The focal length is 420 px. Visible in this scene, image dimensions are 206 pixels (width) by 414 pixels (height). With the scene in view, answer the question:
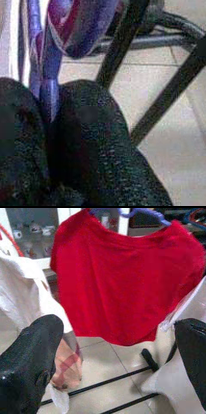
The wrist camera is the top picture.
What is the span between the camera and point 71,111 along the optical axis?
8.0 cm

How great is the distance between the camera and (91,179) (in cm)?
6.6

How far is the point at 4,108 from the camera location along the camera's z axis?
0.243ft

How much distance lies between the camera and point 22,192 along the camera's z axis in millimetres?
58

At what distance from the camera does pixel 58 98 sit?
8.5 cm

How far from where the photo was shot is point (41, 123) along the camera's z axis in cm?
7.8

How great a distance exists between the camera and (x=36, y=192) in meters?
0.060

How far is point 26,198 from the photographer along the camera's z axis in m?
0.058

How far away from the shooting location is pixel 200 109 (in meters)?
1.096
